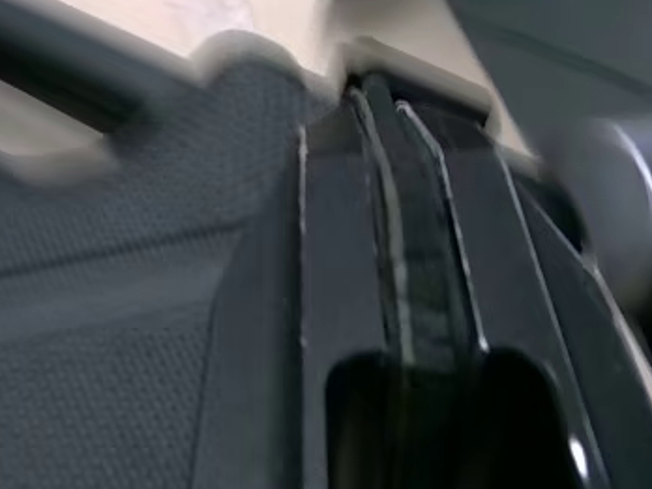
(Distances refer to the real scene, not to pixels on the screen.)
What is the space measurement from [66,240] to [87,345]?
17 millimetres

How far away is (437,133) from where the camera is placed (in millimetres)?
73

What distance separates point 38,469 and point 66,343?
0.01 meters

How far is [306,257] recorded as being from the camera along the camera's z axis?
0.07m

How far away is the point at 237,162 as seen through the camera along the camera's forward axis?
105mm

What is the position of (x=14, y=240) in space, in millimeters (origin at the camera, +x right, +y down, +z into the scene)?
(-40, -1, 95)

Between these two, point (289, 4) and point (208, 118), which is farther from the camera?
point (289, 4)

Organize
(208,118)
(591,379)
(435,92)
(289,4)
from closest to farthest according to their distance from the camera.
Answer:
(591,379) → (435,92) → (208,118) → (289,4)

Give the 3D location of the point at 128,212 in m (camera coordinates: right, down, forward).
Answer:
(-0.027, -0.004, 0.100)

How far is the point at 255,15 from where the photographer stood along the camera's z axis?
0.748ft

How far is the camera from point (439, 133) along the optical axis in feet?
0.24

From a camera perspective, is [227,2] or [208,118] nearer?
[208,118]

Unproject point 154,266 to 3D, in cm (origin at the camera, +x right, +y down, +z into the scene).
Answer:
(-2.1, 0.3, 9.4)

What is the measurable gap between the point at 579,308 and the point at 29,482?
5.8 cm

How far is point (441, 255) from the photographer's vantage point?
6.3 cm

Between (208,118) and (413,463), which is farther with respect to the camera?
(208,118)

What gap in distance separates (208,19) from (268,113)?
131 millimetres

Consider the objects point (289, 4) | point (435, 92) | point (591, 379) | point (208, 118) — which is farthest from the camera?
point (289, 4)

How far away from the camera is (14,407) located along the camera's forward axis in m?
0.08

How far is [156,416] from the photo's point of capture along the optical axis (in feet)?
0.26

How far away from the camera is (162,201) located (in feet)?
0.34

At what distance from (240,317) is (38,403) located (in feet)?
0.10
